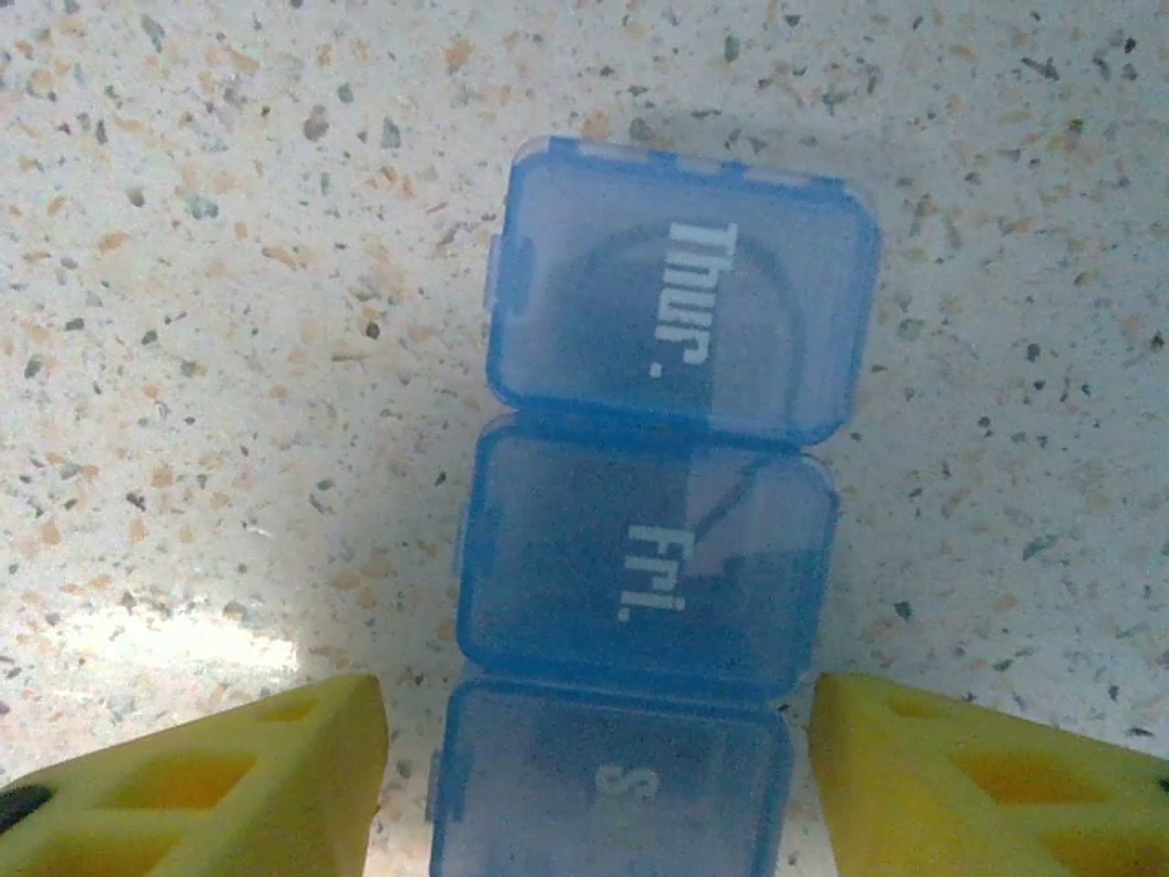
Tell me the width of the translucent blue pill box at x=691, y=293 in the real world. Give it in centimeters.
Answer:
2.8 centimeters
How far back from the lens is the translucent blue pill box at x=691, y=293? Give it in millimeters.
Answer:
76 millimeters
